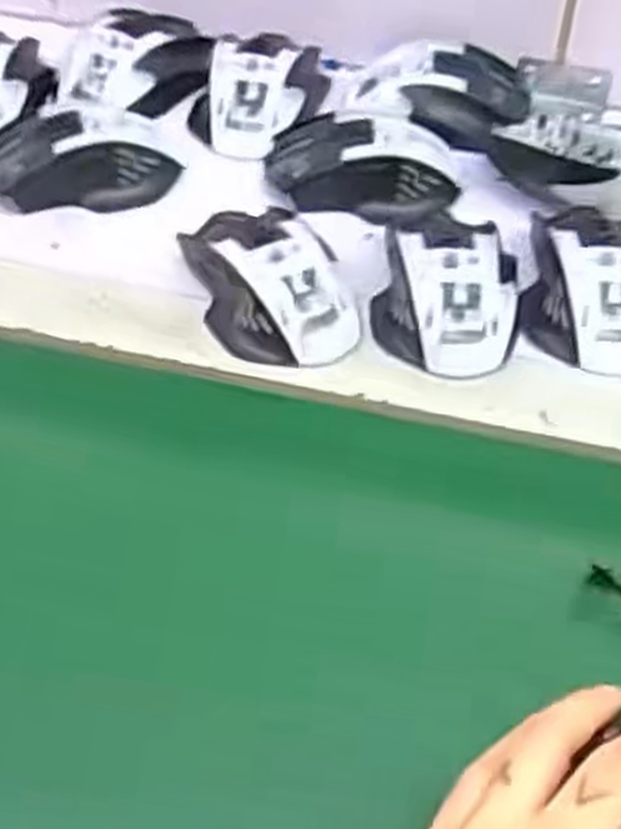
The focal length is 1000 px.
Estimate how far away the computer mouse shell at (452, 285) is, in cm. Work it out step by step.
Edges: (443, 211), (443, 378)
True size: about 8.4 cm
Size in pixels = 378 - 211 = 167 px
Depth = focal length * true size / size in pixels = 1000 * 8.4 / 167 = 50.3 cm
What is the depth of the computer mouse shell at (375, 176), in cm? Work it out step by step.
Edges: (265, 157), (462, 190)
True size: about 11.3 cm
Size in pixels = sqrt((462 - 265)^2 + (190 - 157)^2) = 200 px
Depth = focal length * true size / size in pixels = 1000 * 11.3 / 200 = 56.5 cm
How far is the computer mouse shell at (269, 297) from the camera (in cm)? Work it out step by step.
Edges: (203, 319), (361, 319)
True size: about 8.1 cm
Size in pixels = 361 - 203 = 158 px
Depth = focal length * true size / size in pixels = 1000 * 8.1 / 158 = 51.3 cm
